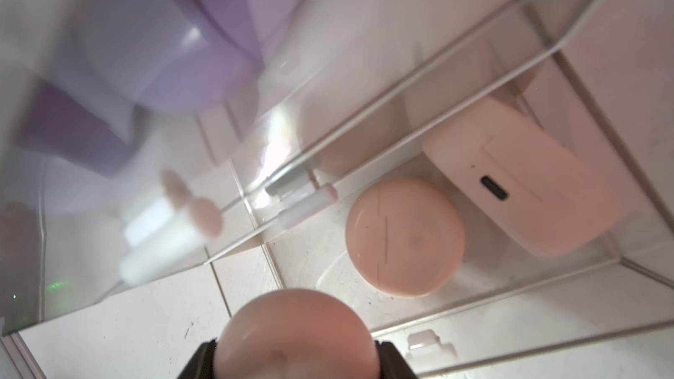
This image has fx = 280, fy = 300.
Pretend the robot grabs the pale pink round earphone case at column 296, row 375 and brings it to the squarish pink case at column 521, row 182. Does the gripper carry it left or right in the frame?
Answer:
right
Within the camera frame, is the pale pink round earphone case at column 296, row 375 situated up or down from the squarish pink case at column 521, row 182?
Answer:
down
